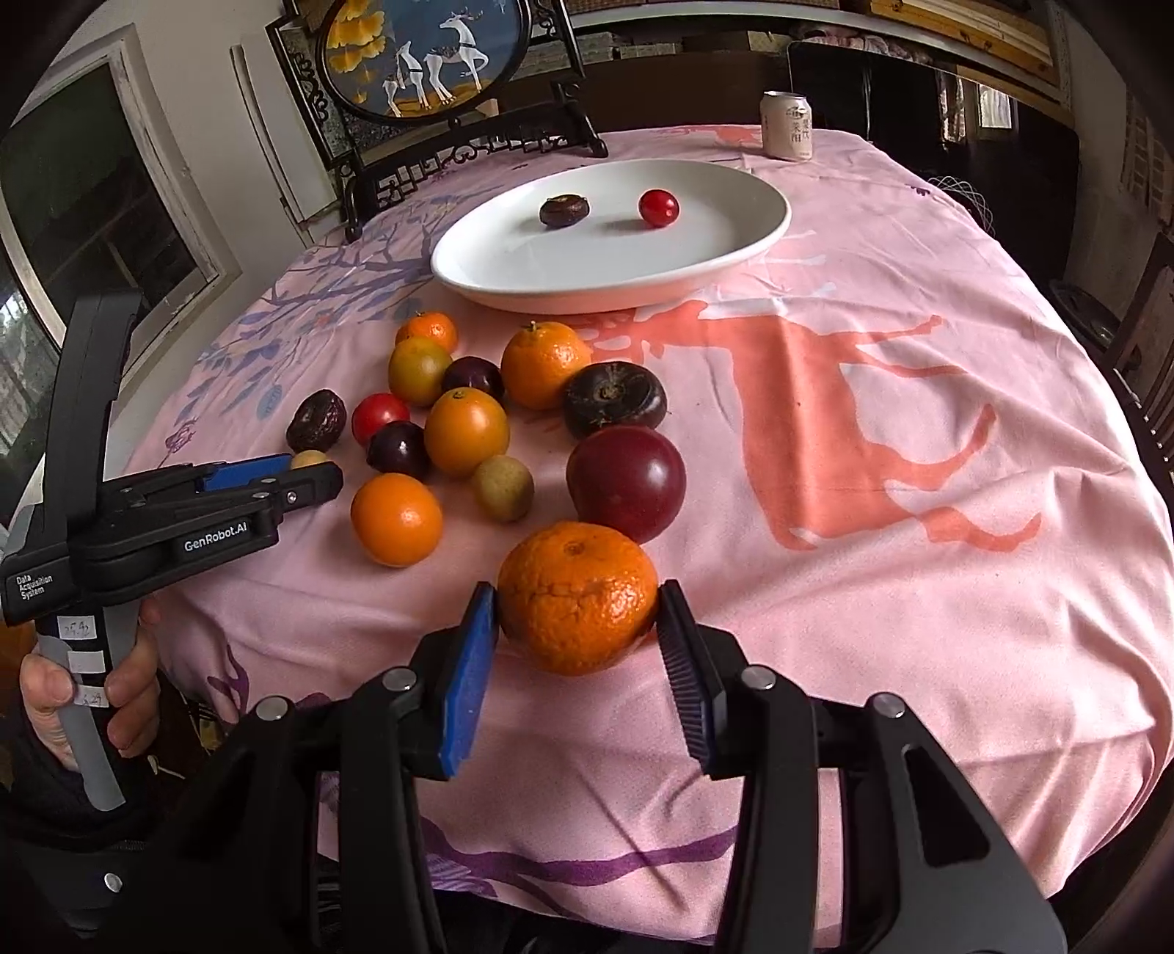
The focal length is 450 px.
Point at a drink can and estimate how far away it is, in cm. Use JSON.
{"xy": [787, 124], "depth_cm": 36.4}
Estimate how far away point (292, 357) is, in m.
0.320
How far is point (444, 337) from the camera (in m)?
0.237
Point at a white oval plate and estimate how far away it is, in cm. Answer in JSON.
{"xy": [513, 265], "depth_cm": 30.1}
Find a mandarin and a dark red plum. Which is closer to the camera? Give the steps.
Mandarin: at (577, 596), depth: about 10.5 cm
Dark red plum: at (626, 481), depth: about 13.3 cm
Depths: 10.5 < 13.3
Closer: mandarin
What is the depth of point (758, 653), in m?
0.118
